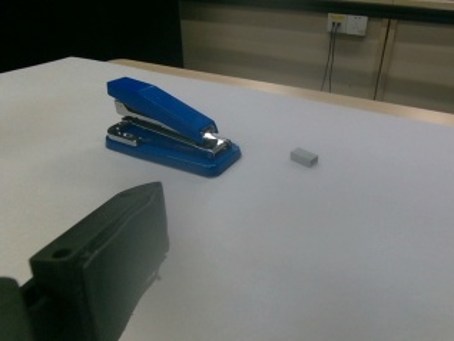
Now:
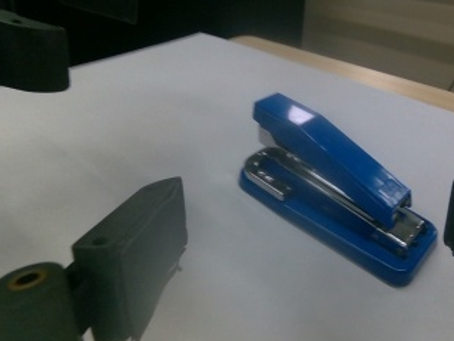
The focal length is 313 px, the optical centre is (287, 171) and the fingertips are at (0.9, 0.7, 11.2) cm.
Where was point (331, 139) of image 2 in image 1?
[161, 98]
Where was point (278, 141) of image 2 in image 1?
[128, 107]
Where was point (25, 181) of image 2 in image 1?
out of view
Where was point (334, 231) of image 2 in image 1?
[172, 156]
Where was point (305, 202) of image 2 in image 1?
[153, 144]
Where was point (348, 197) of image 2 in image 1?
[177, 131]
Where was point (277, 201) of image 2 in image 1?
[132, 147]
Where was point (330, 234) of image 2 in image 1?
[169, 158]
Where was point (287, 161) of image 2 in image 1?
[137, 121]
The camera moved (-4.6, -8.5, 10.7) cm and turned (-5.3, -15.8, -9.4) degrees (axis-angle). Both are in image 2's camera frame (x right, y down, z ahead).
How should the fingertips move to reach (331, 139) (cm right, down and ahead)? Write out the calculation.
Match in image 1: (161, 98)
Lens distortion: small
Without the rotation = (161, 98) rotated by (5.3, 15.8, 9.4) degrees = (266, 60)
Parallax in y = 60 − 139 = -79 px
Pixels from centre = 60 − 171 = -111 px
Depth = (focal length × move down − pixels from centre × move ahead) / parallax = (313 × (-8.5) − (-111) × 10.7) / (-79) = (-2660.5 − (-1187.7)) / (-79) = -1472.8 / (-79) = 18.6 cm
Right of the camera = (x − centre x) × depth / focal length = (331 − 287) × 18.6 / 313 = 2.6 cm
Down from the camera = (y − centre y) × depth / focal length = (139 − 171) × 18.6 / 313 = -1.9 cm
From the fingertips = (right, down, depth) − fingertips = (2.6, -1.9, 18.6) − (0.9, 0.7, 11.2) = (1.7, -2.6, 7.4) cm
Between the fingers? no
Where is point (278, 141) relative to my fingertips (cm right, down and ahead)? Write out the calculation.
Match in image 1: (128, 107)
Lens distortion: small
Without the rotation = (128, 107) rotated by (5.3, 15.8, 9.4) degrees = (236, 66)
Parallax in y = 66 − 141 = -75 px
Pixels from centre = 66 − 171 = -105 px
Depth = (focal length × move down − pixels from centre × move ahead) / parallax = (313 × (-8.5) − (-105) × 10.7) / (-75) = (-2660.5 − (-1123.5)) / (-75) = -1537 / (-75) = 20.5 cm
Right of the camera = (x − centre x) × depth / focal length = (278 − 287) × 20.5 / 313 = -0.6 cm
Down from the camera = (y − centre y) × depth / focal length = (141 − 171) × 20.5 / 313 = -2.0 cm
From the fingertips = (right, down, depth) − fingertips = (-0.6, -2.0, 20.5) − (0.9, 0.7, 11.2) = (-1.5, -2.7, 9.3) cm
Between the fingers? no
